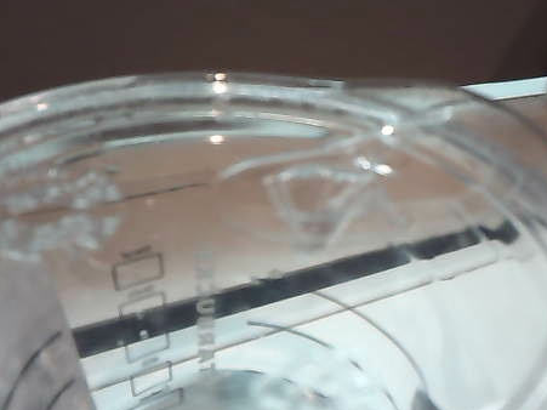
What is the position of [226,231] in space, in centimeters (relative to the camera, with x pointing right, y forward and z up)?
(-2.3, 26.5, -1.3)

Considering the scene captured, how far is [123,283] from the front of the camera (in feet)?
0.749

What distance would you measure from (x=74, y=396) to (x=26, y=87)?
0.153 metres

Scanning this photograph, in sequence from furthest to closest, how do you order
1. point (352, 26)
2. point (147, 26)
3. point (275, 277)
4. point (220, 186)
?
point (352, 26) > point (220, 186) > point (147, 26) > point (275, 277)

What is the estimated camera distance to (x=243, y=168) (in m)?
0.310

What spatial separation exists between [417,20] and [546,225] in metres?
0.146

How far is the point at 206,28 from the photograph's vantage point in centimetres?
28.4

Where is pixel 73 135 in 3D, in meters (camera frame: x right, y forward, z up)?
(-0.107, 0.296, 0.037)

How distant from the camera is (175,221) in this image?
265mm

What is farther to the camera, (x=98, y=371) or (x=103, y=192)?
(x=103, y=192)

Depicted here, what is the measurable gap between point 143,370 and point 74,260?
6.7cm

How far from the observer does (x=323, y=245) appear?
0.868 feet

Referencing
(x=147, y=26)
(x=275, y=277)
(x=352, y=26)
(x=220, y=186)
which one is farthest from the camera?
(x=352, y=26)

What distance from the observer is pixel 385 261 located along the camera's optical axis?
0.260 meters

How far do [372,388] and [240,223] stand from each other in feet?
0.348

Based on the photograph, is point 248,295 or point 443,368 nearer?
point 443,368

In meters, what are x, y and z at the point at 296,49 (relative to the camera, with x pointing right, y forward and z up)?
(0.013, 0.316, 0.090)

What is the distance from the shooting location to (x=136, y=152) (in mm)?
309

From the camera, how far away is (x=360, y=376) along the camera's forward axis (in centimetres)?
20.1

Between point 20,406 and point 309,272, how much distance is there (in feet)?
0.407

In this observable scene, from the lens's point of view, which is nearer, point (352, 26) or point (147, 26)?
point (147, 26)

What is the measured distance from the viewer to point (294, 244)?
26.3 cm

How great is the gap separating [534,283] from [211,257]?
0.151 metres
